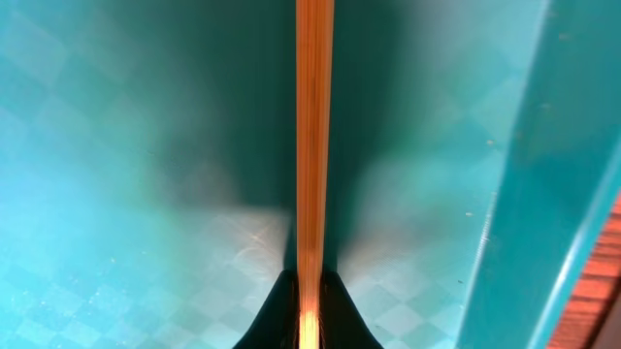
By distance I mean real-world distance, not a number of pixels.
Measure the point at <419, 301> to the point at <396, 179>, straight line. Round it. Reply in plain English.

Somewhere around 2 inches.

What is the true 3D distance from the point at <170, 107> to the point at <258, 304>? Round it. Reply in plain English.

That's roughly 3 inches.

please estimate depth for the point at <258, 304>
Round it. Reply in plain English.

About 4 inches from the camera.

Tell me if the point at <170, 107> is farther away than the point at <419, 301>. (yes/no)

no

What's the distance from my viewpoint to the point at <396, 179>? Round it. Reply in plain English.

About 3 inches.

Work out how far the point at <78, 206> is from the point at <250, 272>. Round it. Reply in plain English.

Around 2 inches, point to point.

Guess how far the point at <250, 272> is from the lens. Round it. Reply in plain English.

I'd estimate 4 inches.

